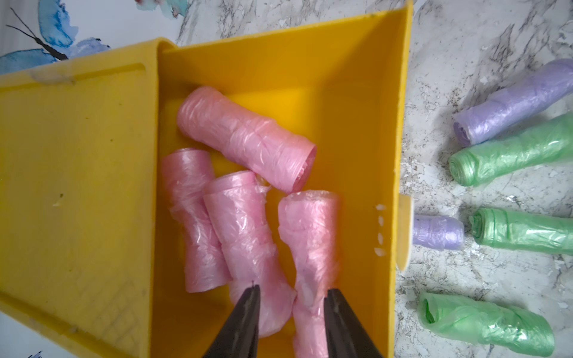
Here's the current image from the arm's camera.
### does the pulled-out top drawer seen at 400,93 exceed 5.1 inches in distance from the camera
Yes or no?
no

### What depth does the camera see the surface at 238,309 at (inches)? Use a full sentence.
The surface at 238,309 lies at roughly 3.0 inches from the camera.

### Please tell me the depth of the surface at 503,218 as seen from the camera. Give it in inches. Use a full sentence.
From the viewpoint of this photo, the surface at 503,218 is 8.1 inches away.

### dist the pulled-out top drawer seen at 400,93 to the surface at 190,156 (inches)? Use a full sentence.
distance from the pulled-out top drawer seen at 400,93 to the surface at 190,156 is roughly 5.1 inches

### distance camera the surface at 190,156
Give it in inches. Use a full sentence.
From the viewpoint of this photo, the surface at 190,156 is 5.6 inches away.

### please estimate depth for the surface at 181,58
Give it in inches. Use a full sentence.
Measured from the camera, the surface at 181,58 is 4.6 inches away.

